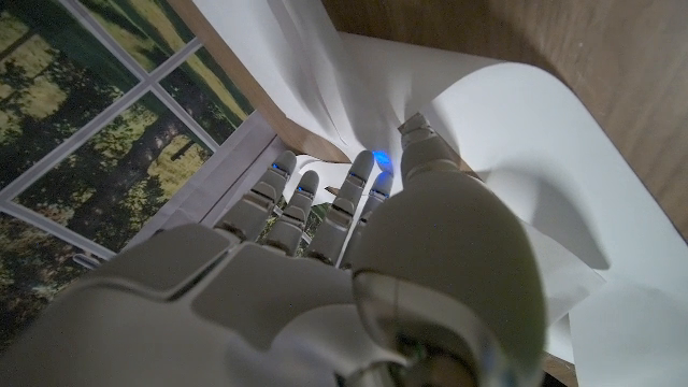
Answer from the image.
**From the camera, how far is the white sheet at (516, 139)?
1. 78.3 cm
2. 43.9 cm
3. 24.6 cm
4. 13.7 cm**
4

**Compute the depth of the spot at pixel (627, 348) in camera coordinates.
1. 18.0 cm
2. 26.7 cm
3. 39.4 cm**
1

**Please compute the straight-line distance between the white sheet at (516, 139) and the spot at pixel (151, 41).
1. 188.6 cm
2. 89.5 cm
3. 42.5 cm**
3

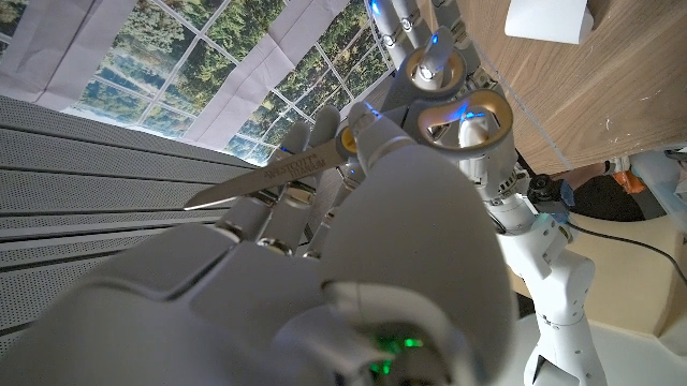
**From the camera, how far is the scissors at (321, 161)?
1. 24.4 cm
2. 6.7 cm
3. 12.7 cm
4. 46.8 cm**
3

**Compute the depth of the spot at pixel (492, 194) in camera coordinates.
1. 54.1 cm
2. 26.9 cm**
2

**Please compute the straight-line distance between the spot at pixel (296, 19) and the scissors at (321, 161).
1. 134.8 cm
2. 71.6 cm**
2

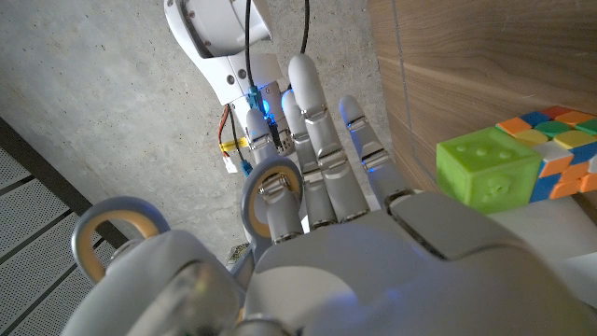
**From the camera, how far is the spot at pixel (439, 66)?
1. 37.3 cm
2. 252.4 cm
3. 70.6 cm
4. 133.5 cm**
1

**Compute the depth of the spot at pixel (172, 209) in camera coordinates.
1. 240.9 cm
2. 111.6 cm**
2

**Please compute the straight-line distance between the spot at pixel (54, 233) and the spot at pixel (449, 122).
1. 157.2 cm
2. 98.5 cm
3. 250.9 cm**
1

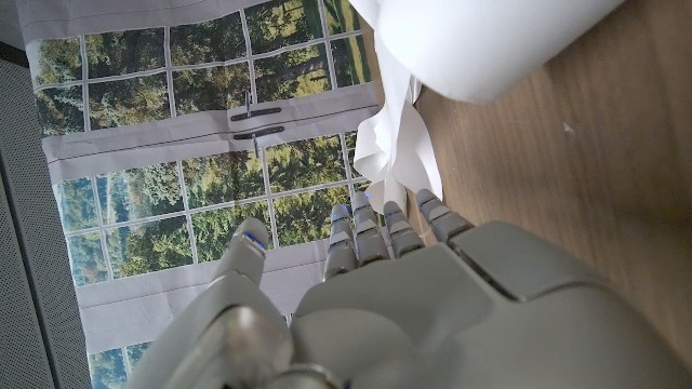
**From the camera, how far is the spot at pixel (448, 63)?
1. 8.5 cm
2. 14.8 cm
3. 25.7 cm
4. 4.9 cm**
1

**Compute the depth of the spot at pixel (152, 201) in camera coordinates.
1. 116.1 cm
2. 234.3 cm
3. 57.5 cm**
3

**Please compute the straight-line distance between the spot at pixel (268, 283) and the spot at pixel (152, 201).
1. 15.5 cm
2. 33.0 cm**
2

